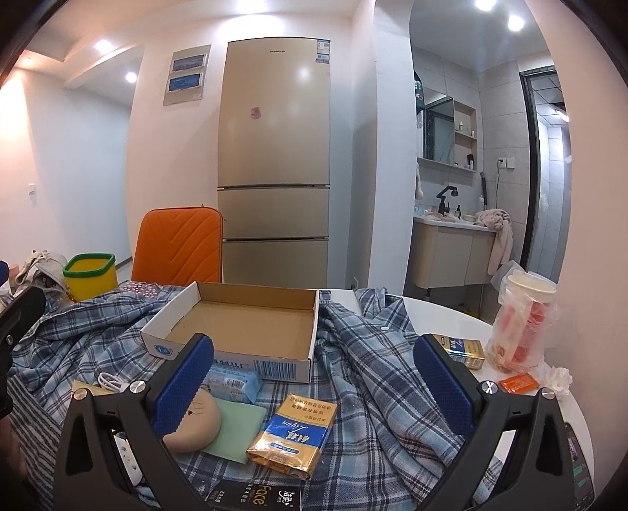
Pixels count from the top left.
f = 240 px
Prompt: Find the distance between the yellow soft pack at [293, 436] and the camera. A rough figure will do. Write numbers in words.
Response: one hundred sixty-eight millimetres

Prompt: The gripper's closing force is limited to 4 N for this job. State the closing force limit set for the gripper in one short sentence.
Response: The closing force limit is 4 N.

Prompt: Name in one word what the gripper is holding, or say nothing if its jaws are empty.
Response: Nothing

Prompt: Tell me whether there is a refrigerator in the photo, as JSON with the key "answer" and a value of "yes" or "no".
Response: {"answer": "yes"}

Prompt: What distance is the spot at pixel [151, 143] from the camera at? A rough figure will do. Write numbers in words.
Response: one thousand two hundred ninety-two millimetres

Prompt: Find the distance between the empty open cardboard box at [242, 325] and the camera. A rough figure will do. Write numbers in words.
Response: three hundred seventy-one millimetres

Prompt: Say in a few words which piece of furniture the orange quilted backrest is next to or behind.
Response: Behind the table

